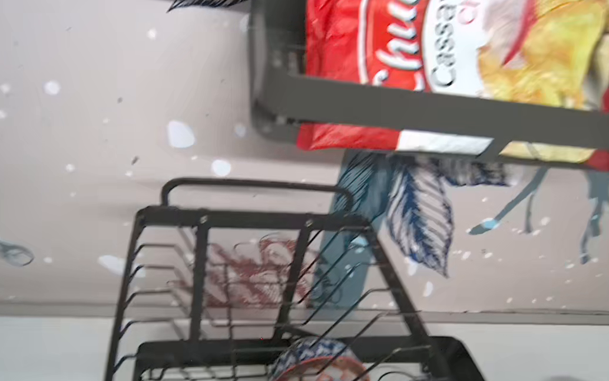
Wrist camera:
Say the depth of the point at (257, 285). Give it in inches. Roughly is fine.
23 in
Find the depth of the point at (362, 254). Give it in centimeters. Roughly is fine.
61 cm
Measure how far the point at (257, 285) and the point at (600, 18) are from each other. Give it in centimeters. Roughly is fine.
47 cm
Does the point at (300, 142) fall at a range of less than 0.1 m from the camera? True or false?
false
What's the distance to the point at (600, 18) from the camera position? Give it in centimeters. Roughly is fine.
35 cm
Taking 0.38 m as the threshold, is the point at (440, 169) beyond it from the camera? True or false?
true
